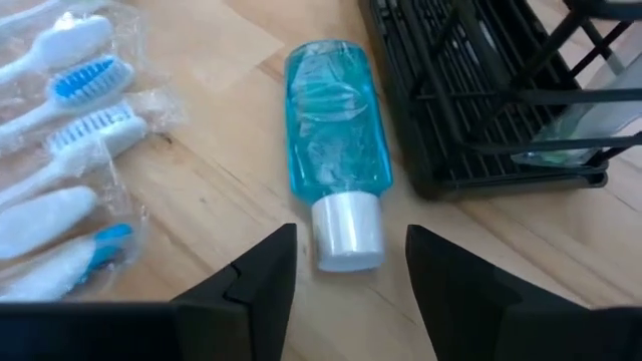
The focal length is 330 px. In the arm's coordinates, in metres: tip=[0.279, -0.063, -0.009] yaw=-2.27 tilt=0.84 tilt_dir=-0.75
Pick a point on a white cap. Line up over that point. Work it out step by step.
White cap: at (346, 212)
Where the gripper would land: (352, 236)
Offset right in the picture ≈ -0.003 m
Offset up in the picture ≈ 0.004 m
Picture right, in the arm's axes = (cos(yaw), sin(yaw)) = (cos(-2.27), sin(-2.27)) = (-0.644, -0.765)
Picture up, in the arm's axes = (-sin(yaw), cos(yaw)) = (0.765, -0.644)
Move = offset right × picture right + offset up × picture up = -0.003 × (-0.644, -0.765) + 0.004 × (0.765, -0.644) = (0.005, 0.000) m
Goal = tip + move = (0.279, -0.063) + (0.005, 0.000) = (0.284, -0.063) m
Distance to move = √(0.005² + 0.000²) = 0.005 m
Lined up before moving (within 0.02 m)? 0.005 < 0.02, so yes
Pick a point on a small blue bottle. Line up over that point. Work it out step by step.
Small blue bottle: at (337, 148)
Where the gripper would land: (352, 236)
Offset right in the picture ≈ -0.005 m
Offset up in the picture ≈ 0.029 m
Picture right, in the arm's axes = (cos(yaw), sin(yaw)) = (cos(-2.27), sin(-2.27)) = (-0.644, -0.765)
Picture up, in the arm's axes = (-sin(yaw), cos(yaw)) = (0.765, -0.644)
Move = offset right × picture right + offset up × picture up = -0.005 × (-0.644, -0.765) + 0.029 × (0.765, -0.644) = (0.025, -0.015) m
Goal = tip + move = (0.279, -0.063) + (0.025, -0.015) = (0.304, -0.078) m
Distance to move = √(0.025² + (-0.015)²) = 0.029 m
Lined up before moving (within 0.02 m)? 0.029 ≥ 0.02, so no
